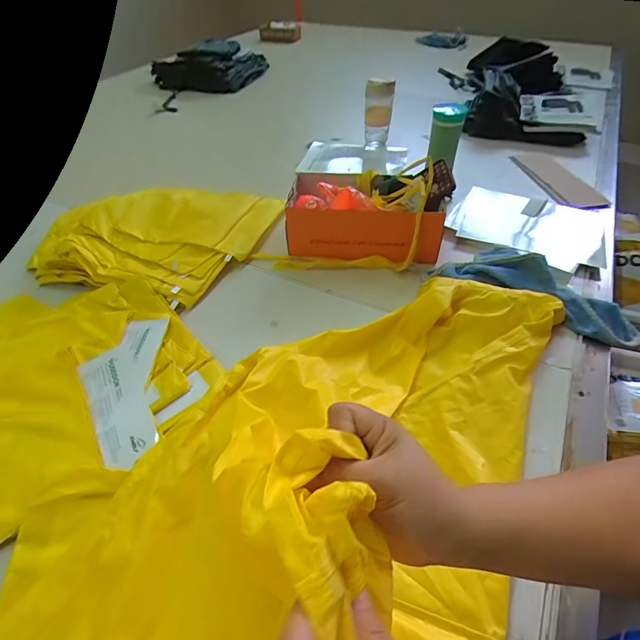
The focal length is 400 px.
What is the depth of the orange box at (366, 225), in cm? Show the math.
Endpoints: (284, 215), (444, 225)
Actual size ≈ 32.5 cm
Size in pixels = √((444 - 284)² + (225 - 215)²) = 160 px
Depth = focal length × actual size / size in pixels = 400 × 32.5 / 160 = 81.2 cm
